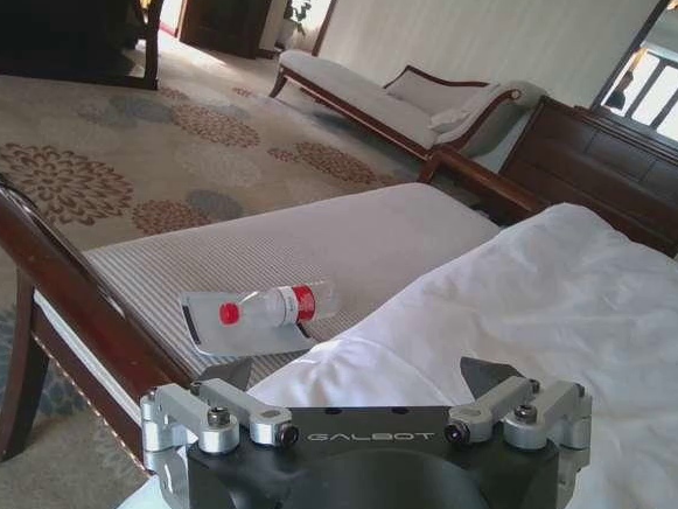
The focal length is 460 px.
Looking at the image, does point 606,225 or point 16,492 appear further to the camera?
point 606,225

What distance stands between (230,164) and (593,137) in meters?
2.17

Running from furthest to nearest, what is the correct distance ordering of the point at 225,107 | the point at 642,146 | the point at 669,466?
1. the point at 225,107
2. the point at 642,146
3. the point at 669,466

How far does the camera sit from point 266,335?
2.337 ft

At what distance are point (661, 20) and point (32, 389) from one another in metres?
3.68

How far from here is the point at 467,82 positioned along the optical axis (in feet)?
11.79

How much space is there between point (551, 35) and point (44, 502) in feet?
12.20

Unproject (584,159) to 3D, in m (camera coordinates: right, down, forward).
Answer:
(1.517, -0.589, 2.866)

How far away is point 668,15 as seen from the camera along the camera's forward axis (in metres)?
2.85

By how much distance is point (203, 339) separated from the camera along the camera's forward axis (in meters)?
0.66

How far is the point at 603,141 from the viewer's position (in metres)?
2.79

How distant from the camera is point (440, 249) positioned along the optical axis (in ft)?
4.28

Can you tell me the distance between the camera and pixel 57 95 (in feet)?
7.46

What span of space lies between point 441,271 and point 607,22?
3.21 metres

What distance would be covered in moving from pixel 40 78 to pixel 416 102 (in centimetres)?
257.9

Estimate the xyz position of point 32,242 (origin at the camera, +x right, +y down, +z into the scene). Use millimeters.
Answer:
(-342, -14, 505)

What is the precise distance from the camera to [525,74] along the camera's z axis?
11.075ft

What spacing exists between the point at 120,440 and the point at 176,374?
28.3 centimetres

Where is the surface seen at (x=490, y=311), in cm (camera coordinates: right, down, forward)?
(22.2, 8.3, 67.5)

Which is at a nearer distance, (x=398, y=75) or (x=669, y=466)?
(x=669, y=466)

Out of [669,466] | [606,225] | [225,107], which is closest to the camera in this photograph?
[669,466]

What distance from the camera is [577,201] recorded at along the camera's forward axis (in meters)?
2.93

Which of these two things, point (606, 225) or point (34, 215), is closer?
point (34, 215)
